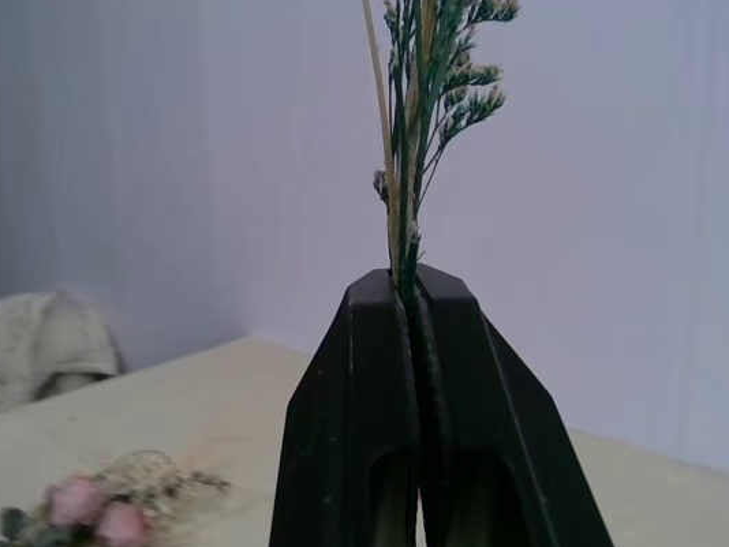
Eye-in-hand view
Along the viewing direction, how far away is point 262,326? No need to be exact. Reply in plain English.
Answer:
The camera is separated from point 262,326 by 0.89 m.
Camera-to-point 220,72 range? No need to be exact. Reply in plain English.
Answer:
Point 220,72 appears at a camera distance of 0.84 m.
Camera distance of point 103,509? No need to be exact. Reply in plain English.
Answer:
The estimated depth of point 103,509 from the camera is 0.41 m.
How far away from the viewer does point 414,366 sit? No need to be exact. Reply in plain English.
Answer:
Point 414,366 sits 0.08 m from the camera.
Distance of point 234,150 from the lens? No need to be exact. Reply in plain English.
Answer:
Relative to the camera, point 234,150 sits at a depth of 0.85 m.
